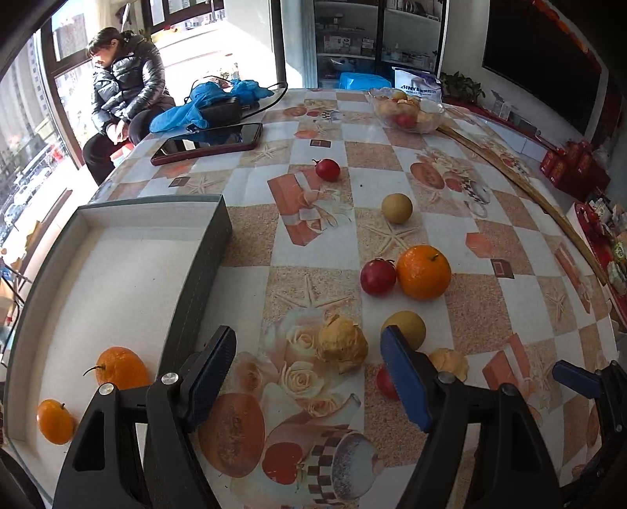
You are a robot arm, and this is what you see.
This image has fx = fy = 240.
<question>Which is closest to the camera between the phone and the grey box?</question>
<answer>The grey box, I think.</answer>
<question>Given the husked yellow fruit at (x=342, y=347) and the red fruit at (x=377, y=277), return the one closer to the camera.</question>
<answer>Going with the husked yellow fruit.</answer>
<question>How wide does the hand have to open to take the red fruit at (x=377, y=277)?</question>
<answer>Just about 2.4 cm.</answer>
